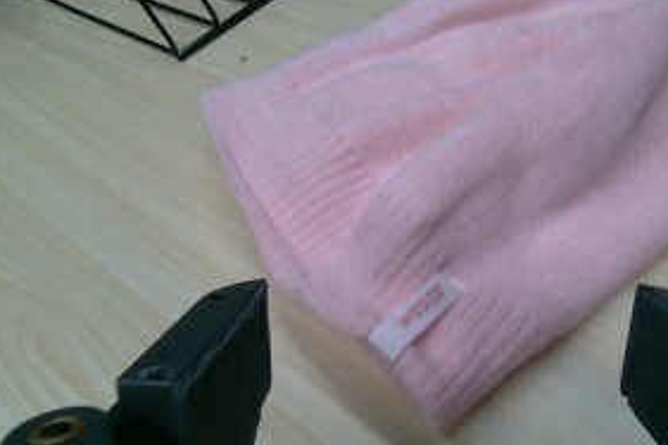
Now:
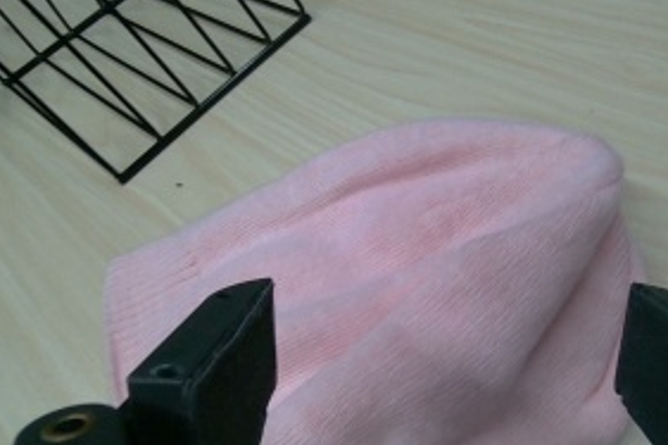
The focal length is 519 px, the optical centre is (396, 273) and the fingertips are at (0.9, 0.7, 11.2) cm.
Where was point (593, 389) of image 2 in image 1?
out of view
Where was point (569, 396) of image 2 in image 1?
[665, 160]
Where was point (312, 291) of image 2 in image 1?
[426, 90]
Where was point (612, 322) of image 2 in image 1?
out of view
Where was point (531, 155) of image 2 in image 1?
out of view
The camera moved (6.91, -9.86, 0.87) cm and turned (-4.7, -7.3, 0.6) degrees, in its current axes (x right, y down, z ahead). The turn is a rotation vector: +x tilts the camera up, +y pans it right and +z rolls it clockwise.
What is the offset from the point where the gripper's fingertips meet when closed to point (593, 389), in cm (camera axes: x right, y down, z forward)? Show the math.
Match in image 1: out of view, so can't triangulate
Depth ≈ 16.8 cm
Right of the camera = (x - centre x) × depth / focal length = (593 - 396) × 16.8 / 519 = 6.4 cm
Down from the camera = (y - centre y) × depth / focal length = (389 - 273) × 16.8 / 519 = 3.8 cm
From the fingertips = (right, down, depth) - fingertips = (6.4, 3.8, 16.8) - (0.9, 0.7, 11.2) = (5.5, 3.1, 5.6) cm
Is that point where the fingertips would close? no
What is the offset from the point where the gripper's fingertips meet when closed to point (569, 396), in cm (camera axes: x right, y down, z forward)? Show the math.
Match in image 1: (665, 160)
Lens distortion: small
With the camera's turn undone = (665, 160) rotated by (4.7, 7.3, -0.6) degrees = (761, 100)
Parallax in y = 100 - 396 = -296 px
Pixels from centre = 100 - 273 = -173 px
Depth = (focal length × move down - pixels from centre × move ahead) / parallax = (519 × (-9.86) - (-173) × 0.87) / (-296) = (-5117.34 - (-150.51)) / (-296) = -4966.83 / (-296) = 16.8 cm
Right of the camera = (x - centre x) × depth / focal length = (569 - 396) × 16.8 / 519 = 5.6 cm
Down from the camera = (y - centre y) × depth / focal length = (396 - 273) × 16.8 / 519 = 4.0 cm
From the fingertips = (right, down, depth) - fingertips = (5.6, 4.0, 16.8) - (0.9, 0.7, 11.2) = (4.7, 3.3, 5.6) cm
Is that point where the fingertips would close? no
